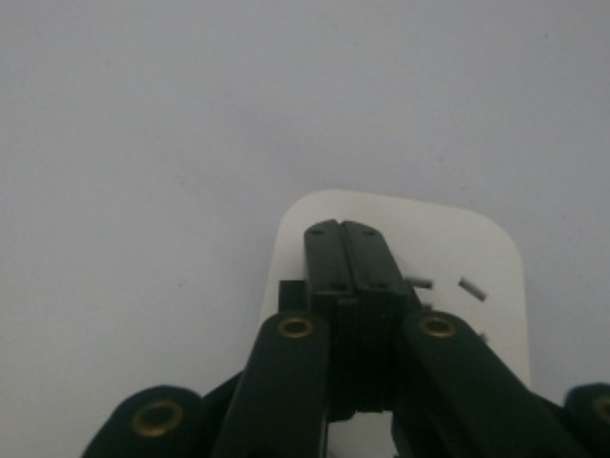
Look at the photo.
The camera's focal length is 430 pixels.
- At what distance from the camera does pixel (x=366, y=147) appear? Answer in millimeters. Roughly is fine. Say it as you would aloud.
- one hundred sixty-seven millimetres
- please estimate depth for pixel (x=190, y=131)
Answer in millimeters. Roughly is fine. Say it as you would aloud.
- one hundred sixty-four millimetres
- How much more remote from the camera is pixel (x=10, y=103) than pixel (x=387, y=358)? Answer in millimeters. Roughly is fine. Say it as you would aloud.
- ninety millimetres
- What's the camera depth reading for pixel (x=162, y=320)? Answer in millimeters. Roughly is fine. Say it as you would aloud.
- one hundred thirty-three millimetres
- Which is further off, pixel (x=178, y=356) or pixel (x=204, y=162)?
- pixel (x=204, y=162)
